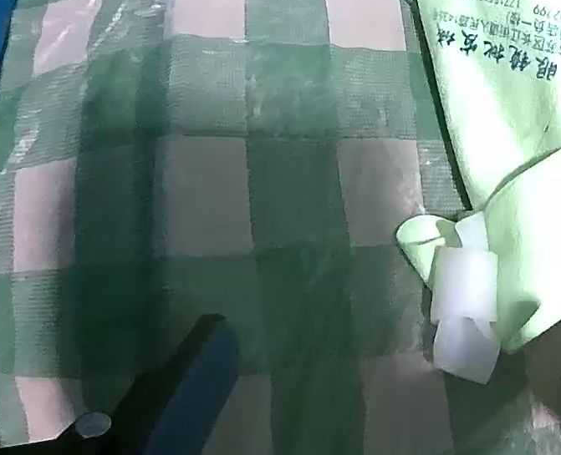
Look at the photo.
Need depth of point x=454, y=53 from the camera. Measure in centimetres.
=> Roughly 15.3 cm from the viewpoint.
Is distance camera to point x=522, y=145 smaller than 20 cm? Write 1 for yes and 0 for no.
=> 1
please estimate depth for point x=263, y=284
Measure in centimetres.
=> Point x=263, y=284 sits about 14.7 cm away.
Estimate how far from the lens point x=99, y=155 is. Measure in centimetres.
=> Approximately 15.5 cm.
please estimate depth for point x=284, y=27
Measure in centimetres.
=> That's 16.5 cm.
Give an estimate of the distance between point x=454, y=53 and point x=36, y=258. Measure in centimetres.
=> Somewhere around 15.3 cm.
Does point x=425, y=335 sit beyond the 32 cm mark from the camera? Write 1 for yes and 0 for no.
=> 0
what depth is point x=36, y=258 at
Measure in centimetres.
=> Approximately 15.6 cm.
